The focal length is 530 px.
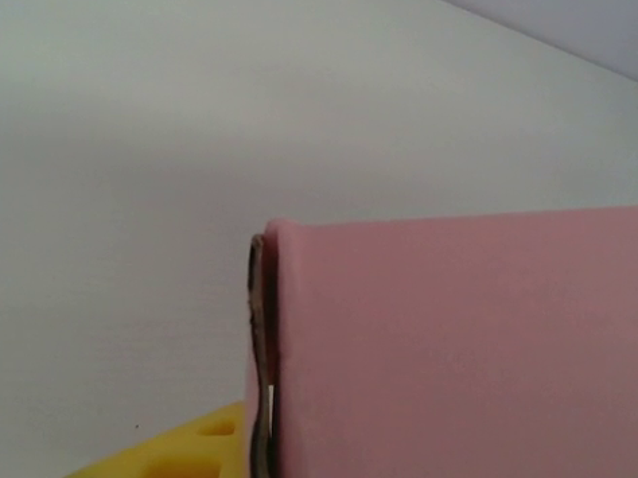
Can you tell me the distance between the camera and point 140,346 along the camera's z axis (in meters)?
0.231

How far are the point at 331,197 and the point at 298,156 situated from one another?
0.111 feet

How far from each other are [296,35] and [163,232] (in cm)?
21.2

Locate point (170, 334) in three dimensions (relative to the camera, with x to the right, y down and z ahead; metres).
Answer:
(-0.069, 0.044, 0.241)

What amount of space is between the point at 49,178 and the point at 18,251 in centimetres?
4.2

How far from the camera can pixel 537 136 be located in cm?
50.6

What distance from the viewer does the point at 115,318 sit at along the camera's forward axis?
23.2 centimetres

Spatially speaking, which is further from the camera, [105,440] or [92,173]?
[92,173]

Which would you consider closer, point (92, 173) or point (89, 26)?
point (92, 173)

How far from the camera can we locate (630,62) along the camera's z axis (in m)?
0.714

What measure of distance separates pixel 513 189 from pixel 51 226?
35.2 centimetres

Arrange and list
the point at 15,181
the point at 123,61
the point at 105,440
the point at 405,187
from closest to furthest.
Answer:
the point at 105,440 < the point at 15,181 < the point at 123,61 < the point at 405,187

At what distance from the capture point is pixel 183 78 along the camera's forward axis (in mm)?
321

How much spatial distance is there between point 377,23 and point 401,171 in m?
0.164

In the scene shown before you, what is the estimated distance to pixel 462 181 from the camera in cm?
41.3

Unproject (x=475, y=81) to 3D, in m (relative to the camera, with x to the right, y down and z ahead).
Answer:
(0.145, -0.147, 0.500)

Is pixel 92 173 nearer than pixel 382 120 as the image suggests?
Yes

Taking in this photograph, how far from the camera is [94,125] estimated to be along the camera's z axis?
273mm

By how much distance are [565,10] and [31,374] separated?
2.206 ft

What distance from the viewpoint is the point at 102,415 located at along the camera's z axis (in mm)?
210

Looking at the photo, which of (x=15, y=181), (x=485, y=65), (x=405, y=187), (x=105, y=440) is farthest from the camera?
(x=485, y=65)

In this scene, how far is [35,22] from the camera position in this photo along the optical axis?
0.939 feet

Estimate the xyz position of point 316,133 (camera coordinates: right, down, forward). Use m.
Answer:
(-0.002, -0.071, 0.357)
